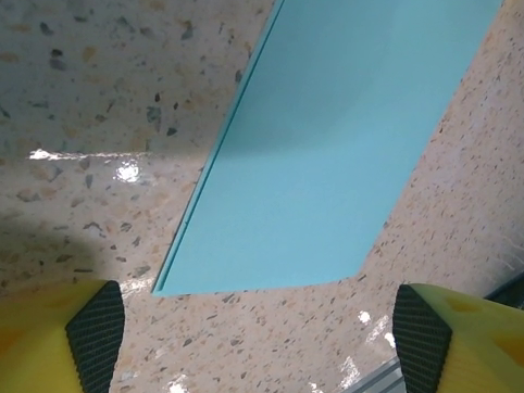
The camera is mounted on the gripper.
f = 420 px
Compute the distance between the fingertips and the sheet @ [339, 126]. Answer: 2.2 in
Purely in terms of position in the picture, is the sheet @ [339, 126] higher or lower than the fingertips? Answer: higher
